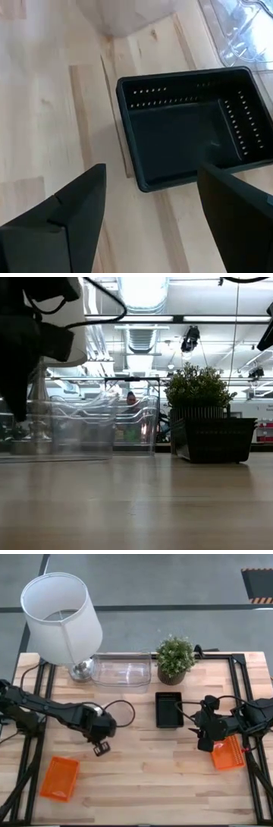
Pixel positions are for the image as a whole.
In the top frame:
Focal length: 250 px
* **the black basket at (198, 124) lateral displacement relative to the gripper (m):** right by 0.065
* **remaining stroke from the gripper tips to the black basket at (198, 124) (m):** 0.189
